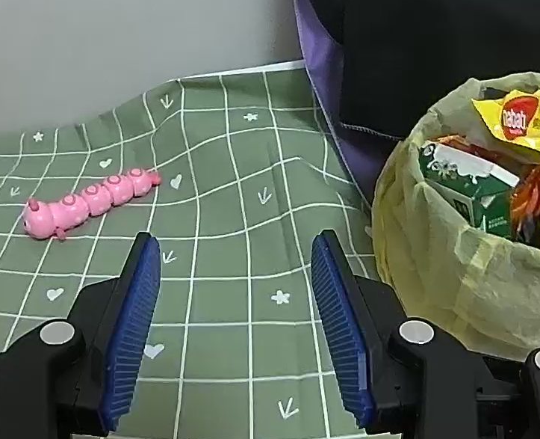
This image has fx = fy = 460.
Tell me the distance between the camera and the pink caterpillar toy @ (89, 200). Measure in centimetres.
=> That's 41.8 cm.
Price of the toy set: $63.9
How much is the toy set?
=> The toy set costs $63.9.
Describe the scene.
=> A pink segmented toy lies on a green cloth patterned with white lines, hearts and flowers. On the right is a pale yellow container holding packaged items, with dark and purple material behind it. Two black gripper fingers with blue ridged pads reach in from the bottom.
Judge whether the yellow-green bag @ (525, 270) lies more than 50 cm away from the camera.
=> No
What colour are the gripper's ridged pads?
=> Blue
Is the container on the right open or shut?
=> Open at the top
